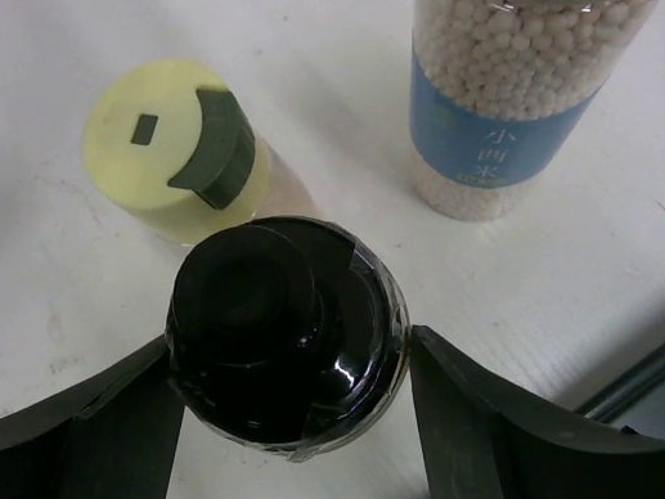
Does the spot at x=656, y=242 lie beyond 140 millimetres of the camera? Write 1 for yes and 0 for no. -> 1
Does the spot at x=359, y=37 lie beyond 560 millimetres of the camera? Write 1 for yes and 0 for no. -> 0
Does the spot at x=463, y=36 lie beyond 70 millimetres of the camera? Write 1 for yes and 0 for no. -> 1
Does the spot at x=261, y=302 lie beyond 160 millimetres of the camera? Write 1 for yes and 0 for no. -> 0
